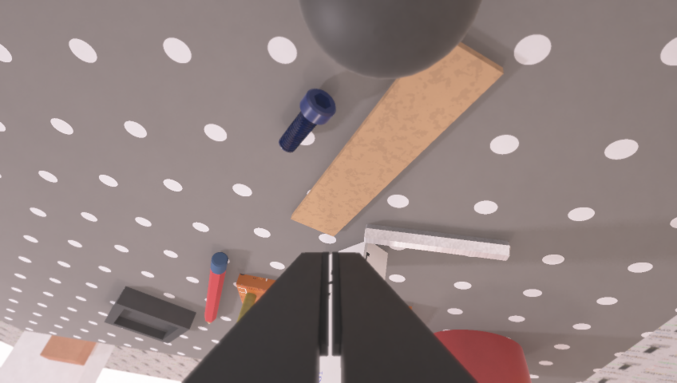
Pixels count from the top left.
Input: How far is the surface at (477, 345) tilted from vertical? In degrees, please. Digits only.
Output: 9
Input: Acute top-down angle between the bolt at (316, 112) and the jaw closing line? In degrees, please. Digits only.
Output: 59
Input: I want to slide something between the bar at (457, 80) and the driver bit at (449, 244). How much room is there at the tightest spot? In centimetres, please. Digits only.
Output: 0.9
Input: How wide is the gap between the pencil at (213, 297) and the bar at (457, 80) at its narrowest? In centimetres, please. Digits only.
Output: 7.5
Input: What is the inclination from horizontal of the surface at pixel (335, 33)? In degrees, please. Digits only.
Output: 23
